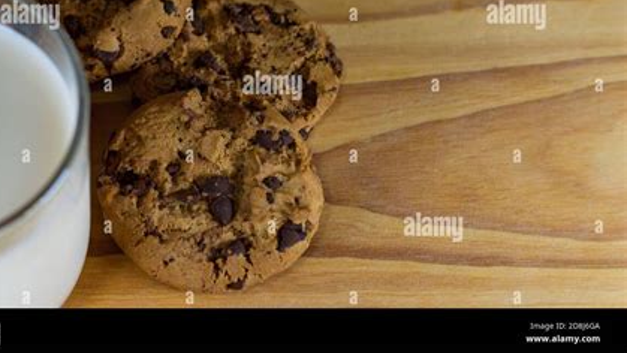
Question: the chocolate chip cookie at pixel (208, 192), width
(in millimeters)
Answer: 64 millimeters

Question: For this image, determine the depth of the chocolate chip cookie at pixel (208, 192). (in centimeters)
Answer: 51.0 centimeters

